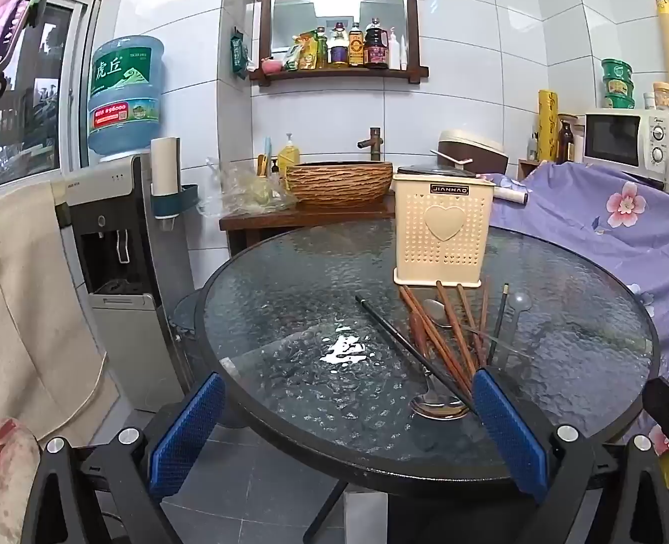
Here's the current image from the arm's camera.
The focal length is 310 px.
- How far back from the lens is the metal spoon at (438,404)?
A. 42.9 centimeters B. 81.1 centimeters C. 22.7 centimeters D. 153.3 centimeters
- C.
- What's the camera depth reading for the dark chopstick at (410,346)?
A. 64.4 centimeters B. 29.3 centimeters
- B.
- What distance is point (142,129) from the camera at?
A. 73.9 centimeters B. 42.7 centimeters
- A.
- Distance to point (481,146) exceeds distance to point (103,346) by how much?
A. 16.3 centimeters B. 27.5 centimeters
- A.
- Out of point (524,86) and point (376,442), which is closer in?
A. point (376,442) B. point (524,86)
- A.
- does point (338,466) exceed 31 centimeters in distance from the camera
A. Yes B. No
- B.
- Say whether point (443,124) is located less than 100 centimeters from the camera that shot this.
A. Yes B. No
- B.
